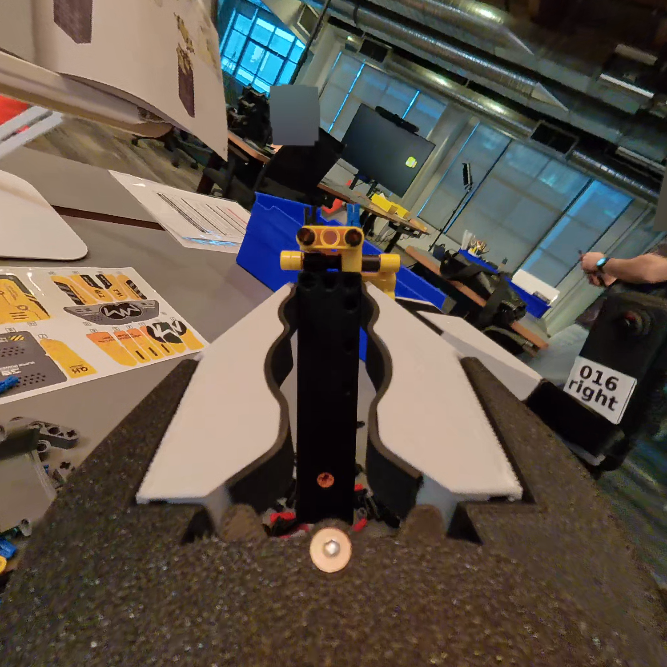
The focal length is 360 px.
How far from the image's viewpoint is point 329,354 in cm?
13.3

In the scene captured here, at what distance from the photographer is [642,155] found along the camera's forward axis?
418.5 centimetres

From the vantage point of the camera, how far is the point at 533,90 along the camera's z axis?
4.38 m

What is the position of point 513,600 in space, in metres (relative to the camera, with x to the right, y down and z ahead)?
(0.023, 0.035, 0.048)

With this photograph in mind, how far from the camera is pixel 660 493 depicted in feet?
10.70

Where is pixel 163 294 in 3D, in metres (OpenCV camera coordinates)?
(-0.170, -0.039, 0.354)

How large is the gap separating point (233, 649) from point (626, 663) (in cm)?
4.6

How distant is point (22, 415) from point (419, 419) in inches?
8.72

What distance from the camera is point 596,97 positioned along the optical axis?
3795 millimetres

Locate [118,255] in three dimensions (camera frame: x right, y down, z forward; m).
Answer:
(-0.223, -0.081, 0.367)

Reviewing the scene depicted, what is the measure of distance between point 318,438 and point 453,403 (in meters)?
0.07

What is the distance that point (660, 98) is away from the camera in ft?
10.70

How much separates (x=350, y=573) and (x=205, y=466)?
0.107 ft

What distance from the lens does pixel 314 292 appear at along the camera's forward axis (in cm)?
13.0

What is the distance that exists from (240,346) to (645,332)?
0.779 ft

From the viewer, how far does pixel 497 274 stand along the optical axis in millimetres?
1671

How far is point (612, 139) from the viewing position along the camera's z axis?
4.24 m
